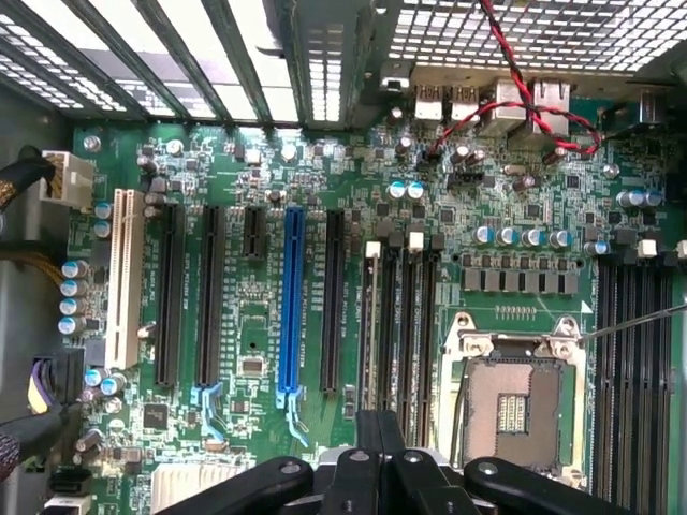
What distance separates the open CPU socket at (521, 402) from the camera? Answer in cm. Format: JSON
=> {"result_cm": 21.9}
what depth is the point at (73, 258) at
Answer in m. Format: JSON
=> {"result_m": 0.213}
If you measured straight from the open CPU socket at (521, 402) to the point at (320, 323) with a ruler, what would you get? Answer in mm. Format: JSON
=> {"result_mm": 113}
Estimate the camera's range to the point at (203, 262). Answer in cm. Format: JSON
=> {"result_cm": 20.8}
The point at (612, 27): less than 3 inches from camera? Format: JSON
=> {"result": false}
